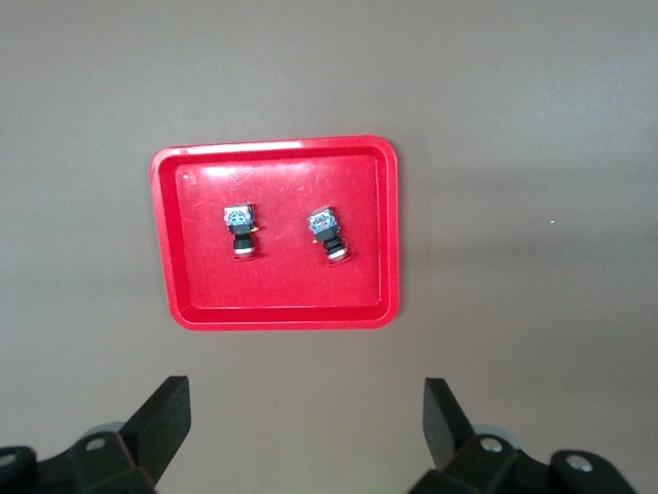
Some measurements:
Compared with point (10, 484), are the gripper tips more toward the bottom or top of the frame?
top

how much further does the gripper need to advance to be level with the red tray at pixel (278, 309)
roughly 17.0 in

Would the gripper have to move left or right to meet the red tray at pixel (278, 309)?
left

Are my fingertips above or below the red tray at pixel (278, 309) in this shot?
below

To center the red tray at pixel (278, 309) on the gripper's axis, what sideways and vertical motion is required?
2.8 in left / 2.5 in down

